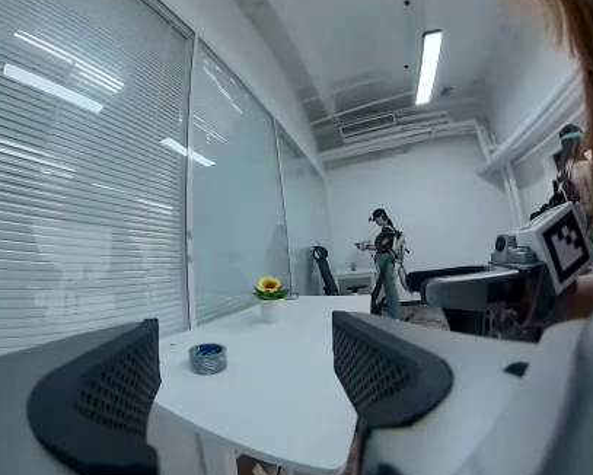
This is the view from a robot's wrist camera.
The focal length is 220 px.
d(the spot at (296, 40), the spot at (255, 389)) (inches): 117.3
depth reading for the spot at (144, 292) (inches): 23.7
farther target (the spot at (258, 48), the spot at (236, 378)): spot at (258, 48)
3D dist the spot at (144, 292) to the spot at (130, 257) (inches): 5.0
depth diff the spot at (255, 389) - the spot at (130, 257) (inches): -6.2
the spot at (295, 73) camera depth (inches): 100.8
